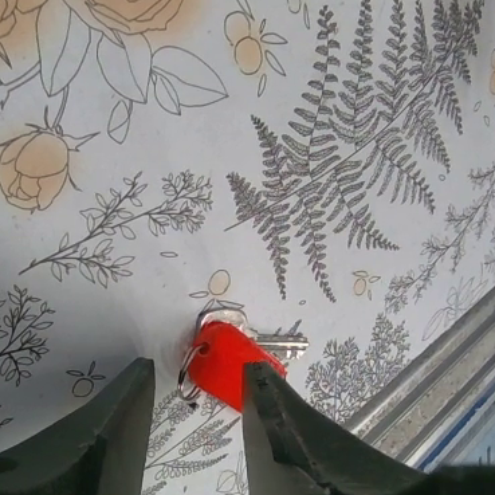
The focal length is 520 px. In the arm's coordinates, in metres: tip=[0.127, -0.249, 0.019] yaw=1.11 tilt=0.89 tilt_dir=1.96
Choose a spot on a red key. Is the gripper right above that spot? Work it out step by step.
Red key: pixel (226, 350)
Where the gripper would land: (172, 362)
Gap right in the image ≈ 0.014 m
Gap up in the image ≈ 0.003 m
Image right, in the arm's axes = (cos(yaw), sin(yaw)) = (cos(1.11), sin(1.11)) = (0.445, 0.896)
Image up, in the arm's axes = (-sin(yaw), cos(yaw)) = (-0.896, 0.445)
Move = gap right * image right + gap up * image up = 0.014 * (0.445, 0.896) + 0.003 * (-0.896, 0.445) = (0.004, 0.014) m
New position = tip + move = (0.127, -0.249) + (0.004, 0.014) = (0.131, -0.235) m
Length of the move = sqrt(0.004^2 + 0.014^2) = 0.015 m
Lined up (within 0.02 m)? 0.015 < 0.02, so yes
